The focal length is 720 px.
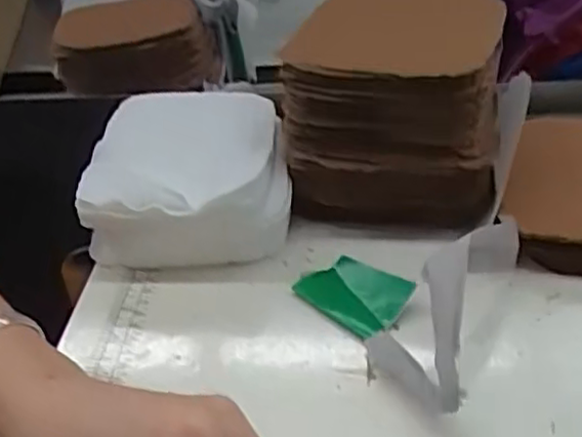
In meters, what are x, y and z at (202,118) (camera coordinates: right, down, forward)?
(-0.061, -0.069, 0.493)

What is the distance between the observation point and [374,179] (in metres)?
0.440

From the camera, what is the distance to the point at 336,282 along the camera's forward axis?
0.418 metres

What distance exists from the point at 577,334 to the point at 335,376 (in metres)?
0.132

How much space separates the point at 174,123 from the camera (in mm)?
490

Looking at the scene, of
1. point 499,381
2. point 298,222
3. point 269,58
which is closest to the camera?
point 499,381

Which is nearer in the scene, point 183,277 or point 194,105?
point 183,277

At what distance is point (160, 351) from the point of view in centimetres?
38.1

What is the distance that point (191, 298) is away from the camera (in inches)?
16.33

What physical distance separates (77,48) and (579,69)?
0.402 meters

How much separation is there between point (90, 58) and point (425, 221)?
30.3 centimetres

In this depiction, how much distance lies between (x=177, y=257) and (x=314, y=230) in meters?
0.092

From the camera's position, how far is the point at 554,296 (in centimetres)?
39.7

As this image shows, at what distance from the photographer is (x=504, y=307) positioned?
1.280ft

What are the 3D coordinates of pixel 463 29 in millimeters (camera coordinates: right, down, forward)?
(141, -154, 584)

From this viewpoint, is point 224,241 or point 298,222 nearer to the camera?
point 224,241

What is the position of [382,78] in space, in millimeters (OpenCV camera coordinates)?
(52, -79, 403)

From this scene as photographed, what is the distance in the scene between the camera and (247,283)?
0.423 meters

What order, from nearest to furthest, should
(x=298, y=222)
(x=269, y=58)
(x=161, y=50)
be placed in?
(x=298, y=222) → (x=161, y=50) → (x=269, y=58)

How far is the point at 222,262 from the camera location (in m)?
0.432

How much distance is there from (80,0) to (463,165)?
0.389 metres

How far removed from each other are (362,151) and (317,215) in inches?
2.61

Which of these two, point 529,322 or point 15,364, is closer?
point 15,364
